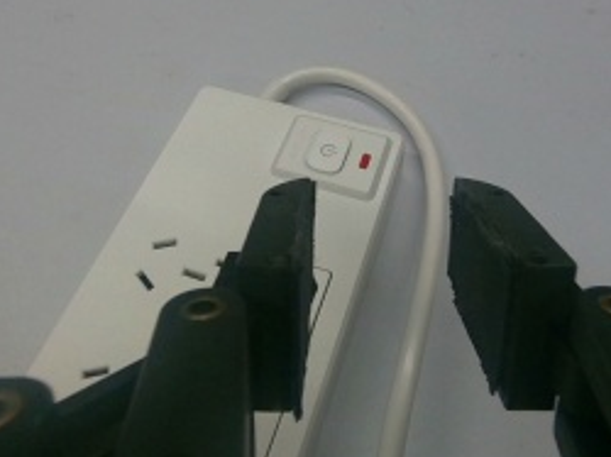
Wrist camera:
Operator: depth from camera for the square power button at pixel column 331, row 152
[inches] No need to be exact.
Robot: 8 inches
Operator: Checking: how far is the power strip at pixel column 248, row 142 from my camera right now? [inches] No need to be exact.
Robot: 8 inches
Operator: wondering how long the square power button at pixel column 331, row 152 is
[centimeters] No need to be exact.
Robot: 4 centimeters
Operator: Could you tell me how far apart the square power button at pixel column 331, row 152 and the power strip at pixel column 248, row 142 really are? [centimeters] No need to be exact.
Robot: 3 centimeters
